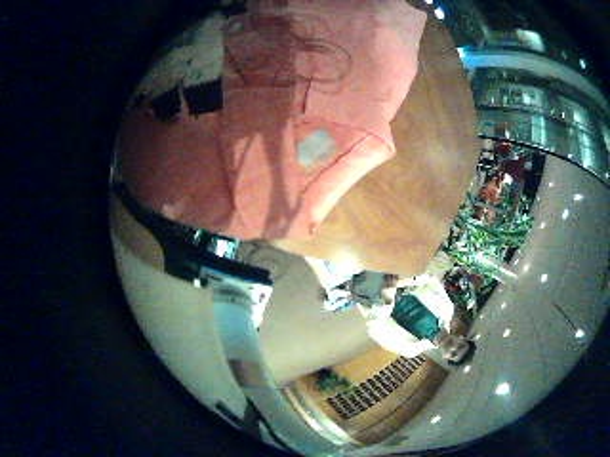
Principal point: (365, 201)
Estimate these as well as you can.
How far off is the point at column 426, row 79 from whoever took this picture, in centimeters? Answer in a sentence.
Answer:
The distance from the camera to the point at column 426, row 79 is 19.6 cm.
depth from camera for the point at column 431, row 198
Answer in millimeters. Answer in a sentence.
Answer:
Relative to the camera, the point at column 431, row 198 sits at a depth of 324 mm.
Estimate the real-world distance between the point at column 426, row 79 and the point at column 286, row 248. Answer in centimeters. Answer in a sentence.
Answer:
Taking depth into account, the point at column 426, row 79 and the point at column 286, row 248 are 34.7 cm apart.
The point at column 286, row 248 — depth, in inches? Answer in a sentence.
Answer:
The camera is separated from the point at column 286, row 248 by 6.0 in.
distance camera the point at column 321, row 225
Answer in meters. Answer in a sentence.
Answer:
The point at column 321, row 225 lies at roughly 0.172 m from the camera.
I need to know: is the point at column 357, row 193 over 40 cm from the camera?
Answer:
No
